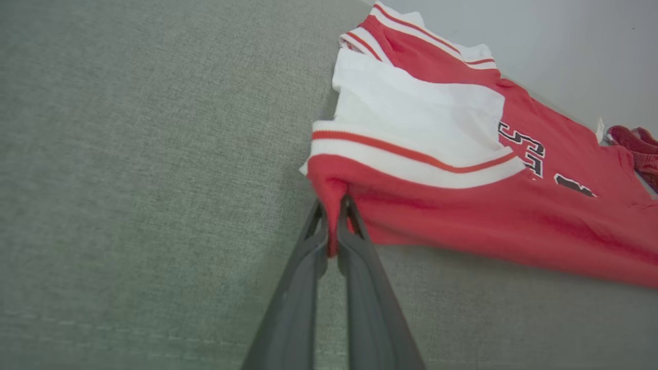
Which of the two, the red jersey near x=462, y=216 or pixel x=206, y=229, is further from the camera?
red jersey near x=462, y=216

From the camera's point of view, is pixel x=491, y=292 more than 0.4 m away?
No

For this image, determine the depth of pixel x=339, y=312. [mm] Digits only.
113

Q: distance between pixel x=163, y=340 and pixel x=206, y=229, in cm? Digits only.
4

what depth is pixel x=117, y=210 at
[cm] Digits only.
9

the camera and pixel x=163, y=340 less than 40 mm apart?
No

